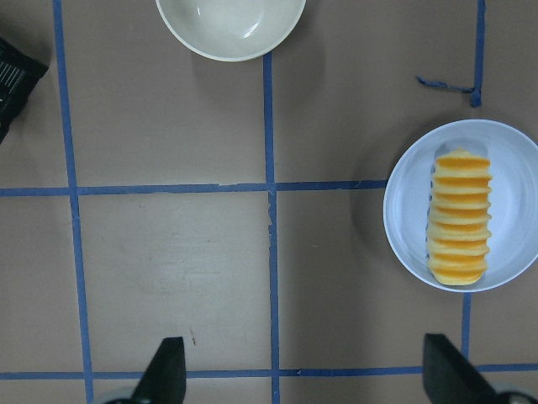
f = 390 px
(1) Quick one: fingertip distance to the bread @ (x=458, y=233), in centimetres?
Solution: 33.1 centimetres
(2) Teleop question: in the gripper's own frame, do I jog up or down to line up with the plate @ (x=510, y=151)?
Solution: up
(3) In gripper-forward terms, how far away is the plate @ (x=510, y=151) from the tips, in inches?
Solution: 12.0 inches
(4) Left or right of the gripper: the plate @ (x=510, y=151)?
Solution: right
